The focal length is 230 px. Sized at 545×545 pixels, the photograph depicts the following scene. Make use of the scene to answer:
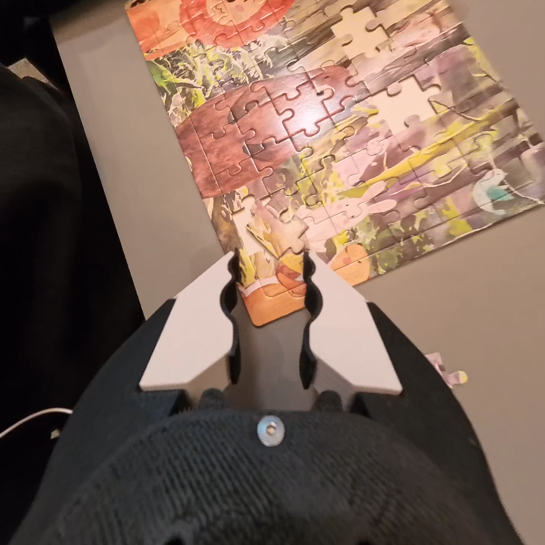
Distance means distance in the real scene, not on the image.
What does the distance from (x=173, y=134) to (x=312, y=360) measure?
0.201 meters

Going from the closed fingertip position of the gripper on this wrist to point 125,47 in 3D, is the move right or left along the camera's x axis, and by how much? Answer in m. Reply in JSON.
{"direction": "left", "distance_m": 0.129}

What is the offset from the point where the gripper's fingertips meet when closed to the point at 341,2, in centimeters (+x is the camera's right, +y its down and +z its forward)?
(5.2, -19.1, 2.1)

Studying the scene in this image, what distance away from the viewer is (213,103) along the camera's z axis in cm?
18.2

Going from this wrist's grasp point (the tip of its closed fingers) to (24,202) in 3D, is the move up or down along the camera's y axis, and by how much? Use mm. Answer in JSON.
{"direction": "up", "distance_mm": 28}

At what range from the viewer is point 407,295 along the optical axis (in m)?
0.148

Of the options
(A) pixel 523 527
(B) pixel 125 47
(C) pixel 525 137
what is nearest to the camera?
(A) pixel 523 527

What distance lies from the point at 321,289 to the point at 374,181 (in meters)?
0.104

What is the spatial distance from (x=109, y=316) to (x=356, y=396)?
0.694 feet

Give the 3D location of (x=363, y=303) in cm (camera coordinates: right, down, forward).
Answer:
(3.7, 1.2, 9.2)

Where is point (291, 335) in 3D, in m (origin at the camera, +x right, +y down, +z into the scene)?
(0.013, 0.043, 0.156)

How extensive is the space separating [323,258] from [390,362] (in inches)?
3.79

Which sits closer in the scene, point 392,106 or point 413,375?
point 413,375

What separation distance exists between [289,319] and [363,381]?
0.094 m

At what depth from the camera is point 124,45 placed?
0.656 ft

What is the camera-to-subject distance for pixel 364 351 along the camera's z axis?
0.238 ft

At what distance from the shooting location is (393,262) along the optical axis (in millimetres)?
151

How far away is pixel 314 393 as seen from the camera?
0.491ft

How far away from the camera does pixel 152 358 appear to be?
2.73 inches

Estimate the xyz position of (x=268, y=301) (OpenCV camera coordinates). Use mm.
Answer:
(-3, 21, 160)

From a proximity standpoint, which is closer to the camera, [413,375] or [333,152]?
[413,375]

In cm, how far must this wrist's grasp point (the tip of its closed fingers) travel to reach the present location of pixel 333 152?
8.5

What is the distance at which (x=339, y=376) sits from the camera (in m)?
0.065

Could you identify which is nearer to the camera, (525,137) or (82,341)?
(525,137)

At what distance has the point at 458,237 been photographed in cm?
14.7

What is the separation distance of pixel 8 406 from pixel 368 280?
10.07 inches

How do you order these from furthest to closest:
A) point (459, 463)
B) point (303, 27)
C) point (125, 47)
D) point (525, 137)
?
1. point (125, 47)
2. point (303, 27)
3. point (525, 137)
4. point (459, 463)
